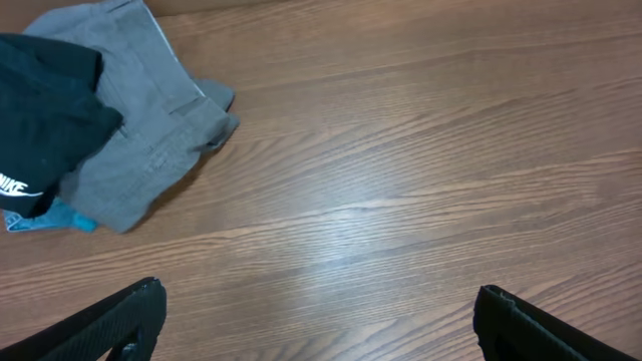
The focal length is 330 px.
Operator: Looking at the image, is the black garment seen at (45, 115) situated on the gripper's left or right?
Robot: Left.
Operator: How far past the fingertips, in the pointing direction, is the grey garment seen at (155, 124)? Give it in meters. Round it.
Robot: About 0.31 m.
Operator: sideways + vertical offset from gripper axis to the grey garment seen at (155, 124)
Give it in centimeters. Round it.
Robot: Left 20 cm, down 4 cm.
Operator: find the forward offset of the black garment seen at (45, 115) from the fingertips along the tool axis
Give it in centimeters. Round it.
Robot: About 26 cm.
